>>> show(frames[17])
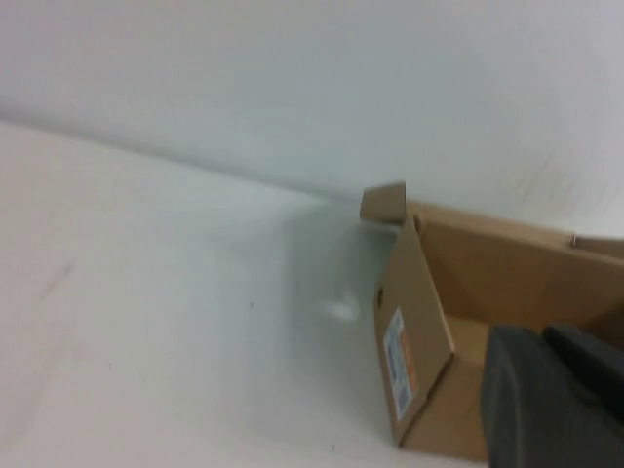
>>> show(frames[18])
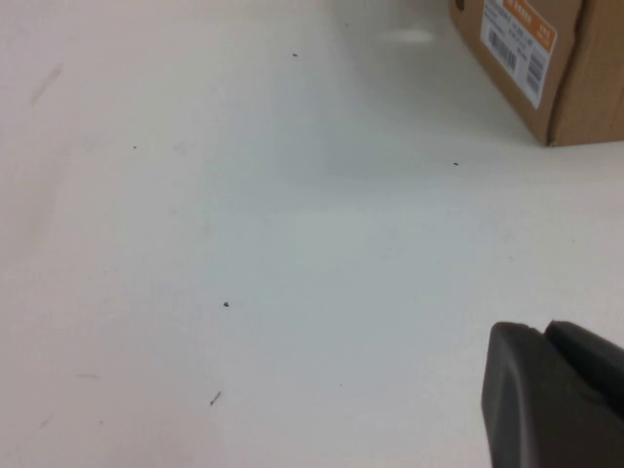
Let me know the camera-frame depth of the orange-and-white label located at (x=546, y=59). Looks like 35.0 cm.
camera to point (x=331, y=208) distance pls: I'd estimate 33.7 cm.
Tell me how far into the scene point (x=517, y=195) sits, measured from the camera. Around 34.0 cm.
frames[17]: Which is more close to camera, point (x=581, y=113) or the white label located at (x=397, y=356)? The nearer one is the white label located at (x=397, y=356).
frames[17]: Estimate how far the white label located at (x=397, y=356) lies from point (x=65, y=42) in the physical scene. Looks like 55.2 cm.
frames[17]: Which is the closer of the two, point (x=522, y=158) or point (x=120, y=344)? Point (x=120, y=344) is closest.
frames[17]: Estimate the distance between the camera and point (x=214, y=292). About 62.4 cm.
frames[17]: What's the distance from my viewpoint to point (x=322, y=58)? 73.9 cm, roughly.
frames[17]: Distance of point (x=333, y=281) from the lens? Roughly 69.5 cm from the viewpoint.
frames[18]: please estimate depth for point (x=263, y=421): I'd estimate 24.1 cm.
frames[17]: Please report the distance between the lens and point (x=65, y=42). It's 73.4 cm away.
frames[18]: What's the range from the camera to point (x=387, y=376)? About 25.4 cm from the camera.
